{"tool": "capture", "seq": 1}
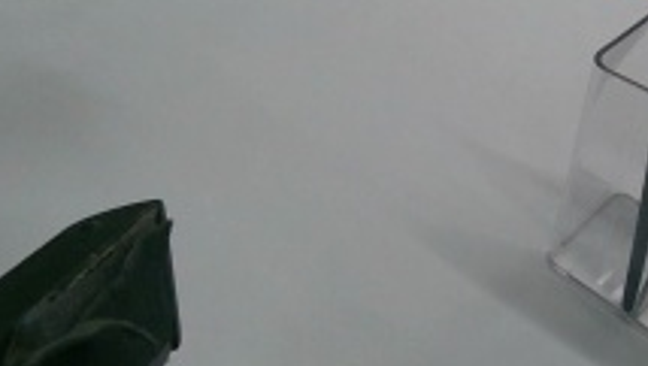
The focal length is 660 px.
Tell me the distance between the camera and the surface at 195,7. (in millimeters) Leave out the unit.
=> 422
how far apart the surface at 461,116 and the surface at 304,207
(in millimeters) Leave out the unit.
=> 97
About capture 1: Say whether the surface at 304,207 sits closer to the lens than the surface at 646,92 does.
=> No
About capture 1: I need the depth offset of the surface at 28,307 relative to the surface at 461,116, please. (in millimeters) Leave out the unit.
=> -266
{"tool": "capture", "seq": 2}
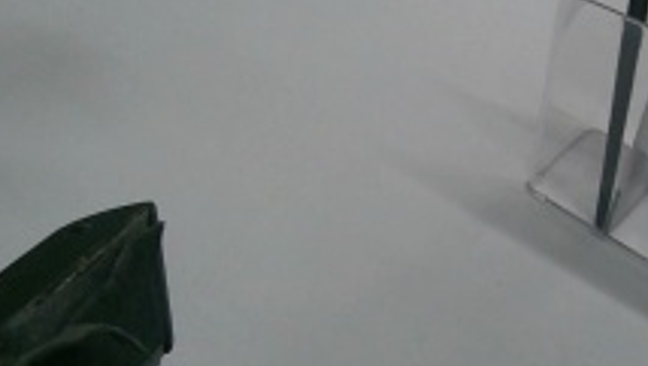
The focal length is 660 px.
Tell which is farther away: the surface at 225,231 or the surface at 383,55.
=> surface at 383,55
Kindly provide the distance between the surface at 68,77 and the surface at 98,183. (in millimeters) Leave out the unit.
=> 88
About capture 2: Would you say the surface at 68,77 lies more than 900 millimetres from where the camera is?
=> No
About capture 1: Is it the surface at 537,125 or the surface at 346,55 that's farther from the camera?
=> surface at 346,55
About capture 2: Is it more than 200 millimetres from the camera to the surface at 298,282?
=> Yes
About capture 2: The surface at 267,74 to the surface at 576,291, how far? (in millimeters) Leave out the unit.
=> 199
